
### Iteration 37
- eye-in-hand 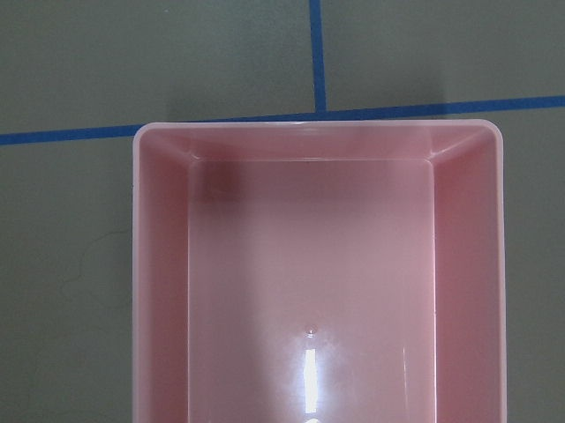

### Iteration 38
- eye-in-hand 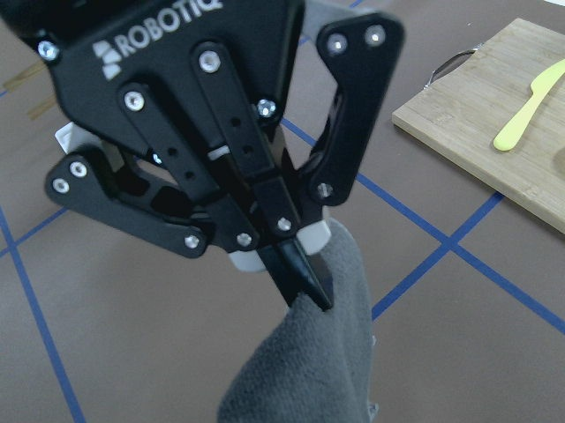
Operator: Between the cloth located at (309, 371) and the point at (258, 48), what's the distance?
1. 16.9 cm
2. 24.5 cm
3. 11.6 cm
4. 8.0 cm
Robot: 3
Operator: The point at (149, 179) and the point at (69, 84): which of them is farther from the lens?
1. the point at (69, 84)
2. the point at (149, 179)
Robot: 2
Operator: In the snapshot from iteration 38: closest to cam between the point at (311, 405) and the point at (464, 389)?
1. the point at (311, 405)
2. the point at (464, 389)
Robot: 1
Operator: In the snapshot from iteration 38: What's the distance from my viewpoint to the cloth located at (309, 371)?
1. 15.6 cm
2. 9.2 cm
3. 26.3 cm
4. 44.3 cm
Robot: 1
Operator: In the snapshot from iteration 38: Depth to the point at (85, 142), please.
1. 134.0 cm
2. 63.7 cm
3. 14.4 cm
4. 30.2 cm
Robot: 3
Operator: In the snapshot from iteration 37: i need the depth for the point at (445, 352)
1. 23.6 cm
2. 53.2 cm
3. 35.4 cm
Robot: 3
